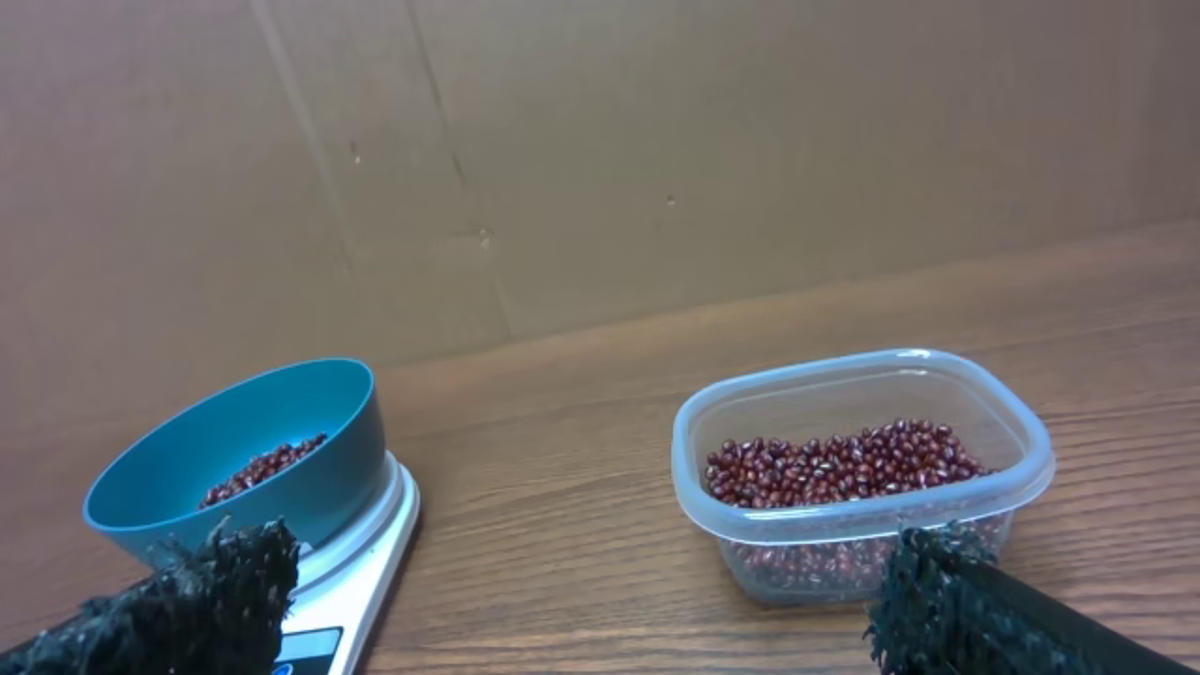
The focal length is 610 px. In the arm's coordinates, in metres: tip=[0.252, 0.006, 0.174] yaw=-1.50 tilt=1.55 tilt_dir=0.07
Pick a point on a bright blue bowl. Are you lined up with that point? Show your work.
Bright blue bowl: at (306, 400)
Spot straight below the gripper: below the image
Error right in the image: about -0.245 m
Error up in the image: about 0.310 m
Image right, in the arm's axes = (cos(yaw), sin(yaw)) = (cos(-1.50), sin(-1.50)) = (0.071, -0.997)
Image up, in the arm's axes = (-sin(yaw), cos(yaw)) = (0.997, 0.071)
Move = error right * image right + error up * image up = -0.245 * (0.071, -0.997) + 0.310 * (0.997, 0.071) = (0.292, 0.266) m
Target = tip + move = (0.252, 0.006) + (0.292, 0.266) = (0.544, 0.272) m
Length of the move = sqrt(0.292^2 + 0.266^2) = 0.395 m
Lined up (within 0.02 m)? 0.395 >= 0.02, so no
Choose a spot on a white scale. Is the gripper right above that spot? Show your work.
White scale: at (347, 569)
Spot straight below the gripper: below the image
Error right in the image: about -0.186 m
Error up in the image: about 0.188 m
Image right, in the arm's axes = (cos(yaw), sin(yaw)) = (cos(-1.50), sin(-1.50)) = (0.071, -0.997)
Image up, in the arm's axes = (-sin(yaw), cos(yaw)) = (0.997, 0.071)
Move = error right * image right + error up * image up = -0.186 * (0.071, -0.997) + 0.188 * (0.997, 0.071) = (0.174, 0.199) m
Target = tip + move = (0.252, 0.006) + (0.174, 0.199) = (0.426, 0.205) m
Length of the move = sqrt(0.174^2 + 0.199^2) = 0.264 m
Lined up (within 0.02 m)? 0.264 >= 0.02, so no
